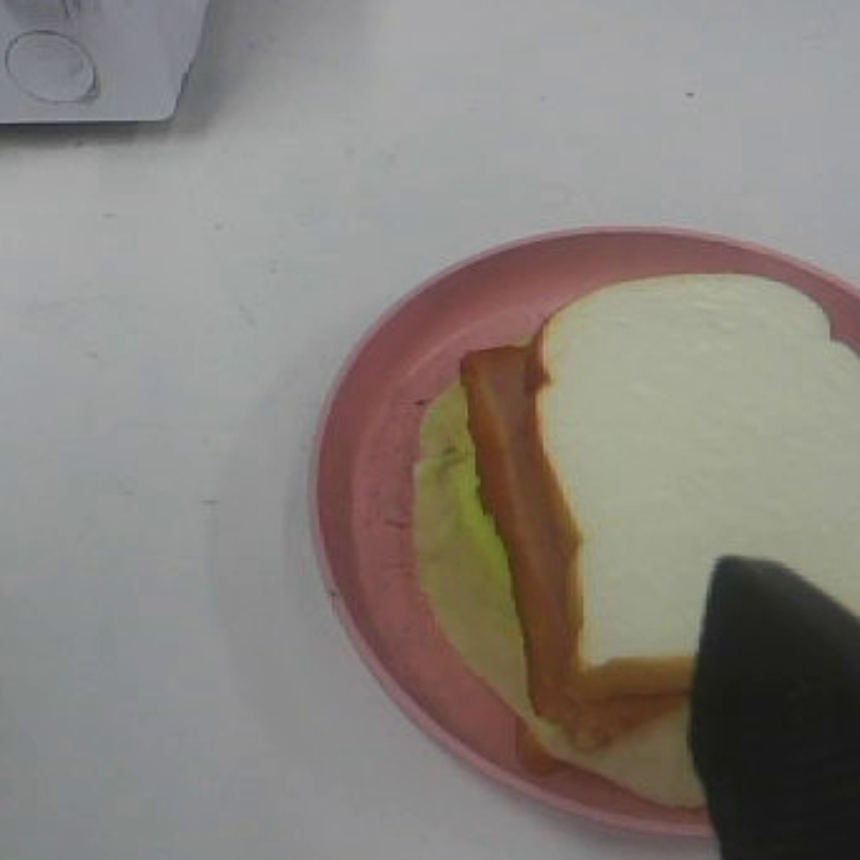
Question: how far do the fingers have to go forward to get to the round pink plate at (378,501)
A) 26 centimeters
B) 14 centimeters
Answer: A

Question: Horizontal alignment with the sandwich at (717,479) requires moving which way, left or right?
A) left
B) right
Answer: B

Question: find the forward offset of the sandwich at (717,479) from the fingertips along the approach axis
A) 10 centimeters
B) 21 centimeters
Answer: B

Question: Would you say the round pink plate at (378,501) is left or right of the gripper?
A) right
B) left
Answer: A

